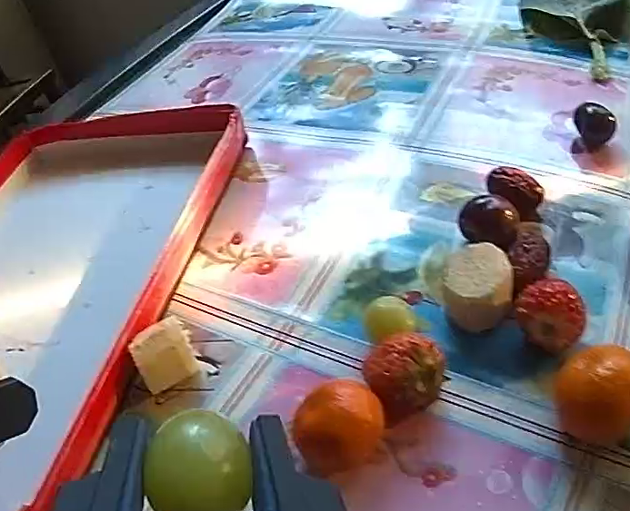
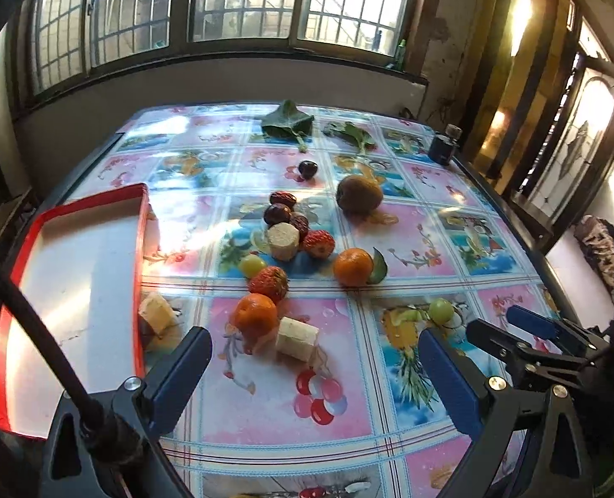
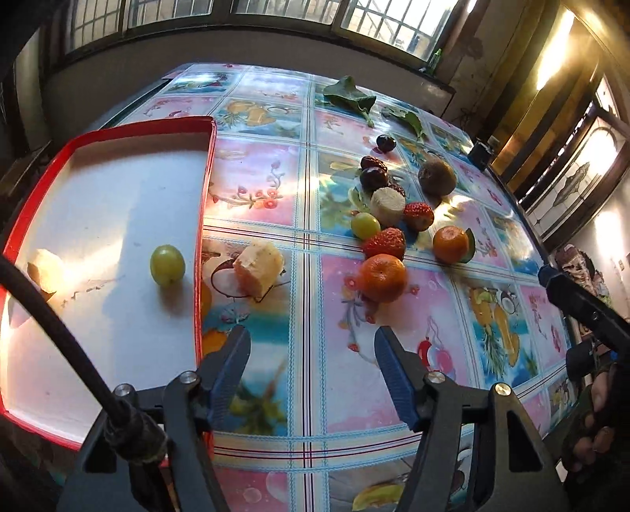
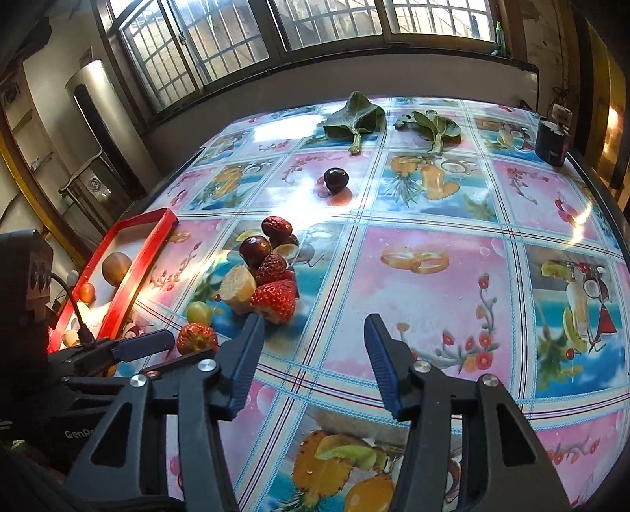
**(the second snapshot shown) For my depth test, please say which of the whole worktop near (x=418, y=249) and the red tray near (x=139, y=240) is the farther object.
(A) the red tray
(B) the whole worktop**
(B) the whole worktop

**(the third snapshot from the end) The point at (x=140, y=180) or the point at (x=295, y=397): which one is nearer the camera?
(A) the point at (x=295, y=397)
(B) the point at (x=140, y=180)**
(A) the point at (x=295, y=397)

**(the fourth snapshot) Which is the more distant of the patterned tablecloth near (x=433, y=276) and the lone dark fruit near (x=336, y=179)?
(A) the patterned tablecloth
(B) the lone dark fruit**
(B) the lone dark fruit

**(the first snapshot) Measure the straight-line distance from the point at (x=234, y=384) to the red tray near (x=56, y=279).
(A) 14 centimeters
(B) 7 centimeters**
(A) 14 centimeters

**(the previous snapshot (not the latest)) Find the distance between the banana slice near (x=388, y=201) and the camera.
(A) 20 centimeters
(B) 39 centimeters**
(A) 20 centimeters

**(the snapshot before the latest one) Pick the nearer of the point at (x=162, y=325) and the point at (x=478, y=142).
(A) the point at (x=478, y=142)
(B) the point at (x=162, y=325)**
(B) the point at (x=162, y=325)

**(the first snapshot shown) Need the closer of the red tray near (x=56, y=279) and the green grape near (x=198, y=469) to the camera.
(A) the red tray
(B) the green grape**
(B) the green grape

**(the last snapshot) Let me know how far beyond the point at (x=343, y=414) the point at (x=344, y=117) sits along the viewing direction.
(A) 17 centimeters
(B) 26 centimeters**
(B) 26 centimeters

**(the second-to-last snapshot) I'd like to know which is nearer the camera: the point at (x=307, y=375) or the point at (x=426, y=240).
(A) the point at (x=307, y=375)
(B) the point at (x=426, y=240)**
(A) the point at (x=307, y=375)

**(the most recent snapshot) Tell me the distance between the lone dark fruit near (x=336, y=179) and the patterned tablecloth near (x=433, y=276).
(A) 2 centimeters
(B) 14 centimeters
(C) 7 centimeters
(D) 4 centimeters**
(B) 14 centimeters

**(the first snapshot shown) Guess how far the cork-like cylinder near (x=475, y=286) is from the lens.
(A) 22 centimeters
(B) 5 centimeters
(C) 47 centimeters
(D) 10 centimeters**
(A) 22 centimeters

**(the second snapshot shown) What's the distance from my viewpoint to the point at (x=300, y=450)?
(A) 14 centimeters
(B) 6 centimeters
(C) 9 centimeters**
(A) 14 centimeters

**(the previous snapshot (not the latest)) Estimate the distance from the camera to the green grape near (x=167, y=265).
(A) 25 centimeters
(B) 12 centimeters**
(B) 12 centimeters

